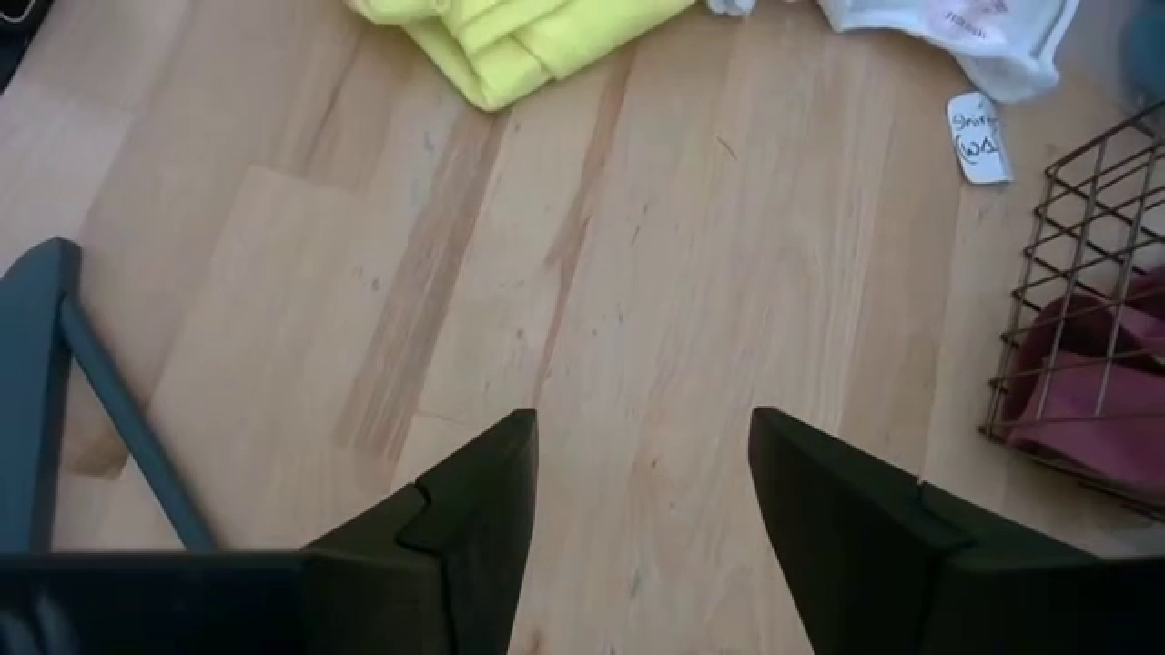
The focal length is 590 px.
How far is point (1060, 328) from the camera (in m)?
0.269
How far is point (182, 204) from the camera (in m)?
0.233
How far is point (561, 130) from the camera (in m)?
0.271
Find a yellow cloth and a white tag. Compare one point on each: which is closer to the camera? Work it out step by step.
Yellow cloth: at (503, 46), depth ≈ 25.3 cm
White tag: at (972, 117), depth ≈ 31.7 cm
Comparison: 25.3 < 31.7
Closer to the camera: yellow cloth
